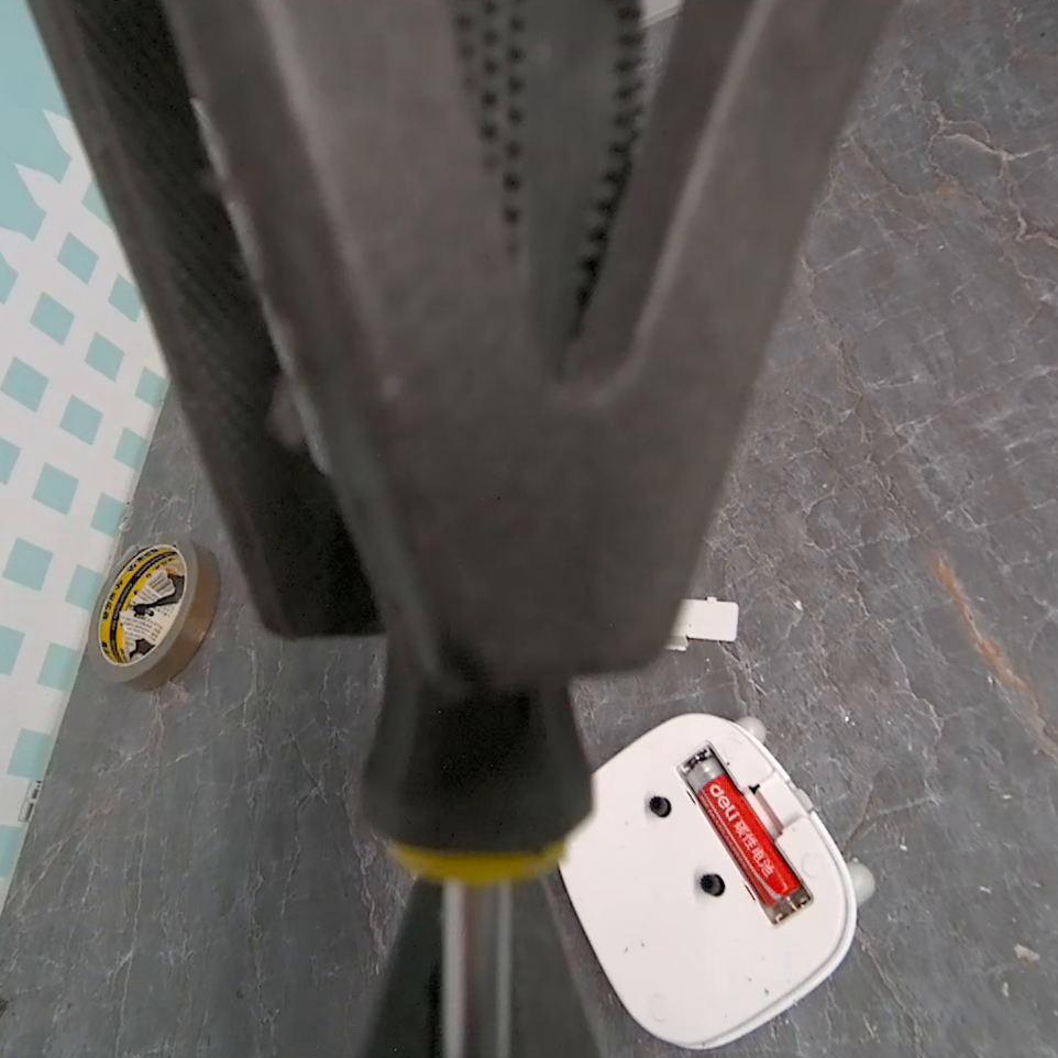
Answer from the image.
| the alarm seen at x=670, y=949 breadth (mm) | 91 |
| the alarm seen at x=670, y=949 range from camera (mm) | 254 |
